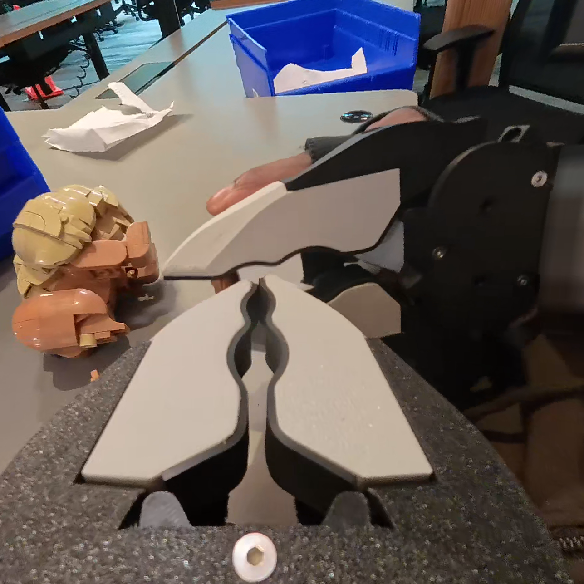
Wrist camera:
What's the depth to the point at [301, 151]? 38.1 cm
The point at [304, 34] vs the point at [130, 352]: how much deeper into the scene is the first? 62.9 cm
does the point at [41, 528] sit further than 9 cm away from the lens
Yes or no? No
